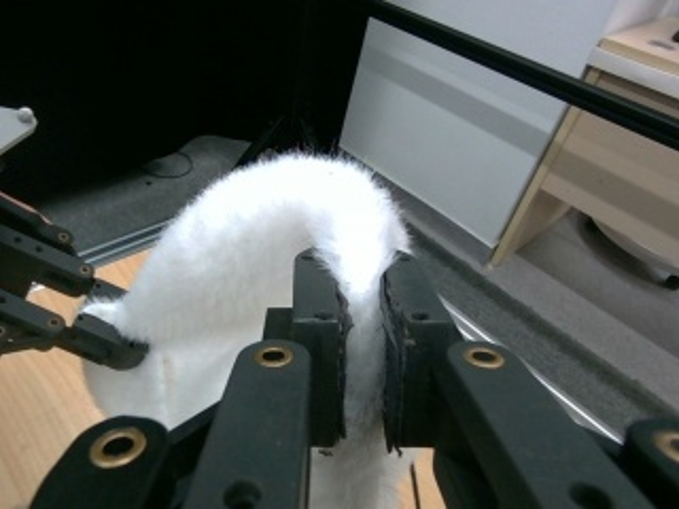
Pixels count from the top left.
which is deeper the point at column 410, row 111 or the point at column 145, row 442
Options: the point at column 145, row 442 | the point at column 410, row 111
the point at column 410, row 111
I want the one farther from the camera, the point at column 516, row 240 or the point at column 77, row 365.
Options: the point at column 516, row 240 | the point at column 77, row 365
the point at column 516, row 240
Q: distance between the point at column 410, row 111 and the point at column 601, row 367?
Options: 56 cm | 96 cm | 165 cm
96 cm
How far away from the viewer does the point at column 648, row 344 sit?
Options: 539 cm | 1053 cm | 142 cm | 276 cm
142 cm
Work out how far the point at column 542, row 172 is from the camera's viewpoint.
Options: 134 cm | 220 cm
134 cm
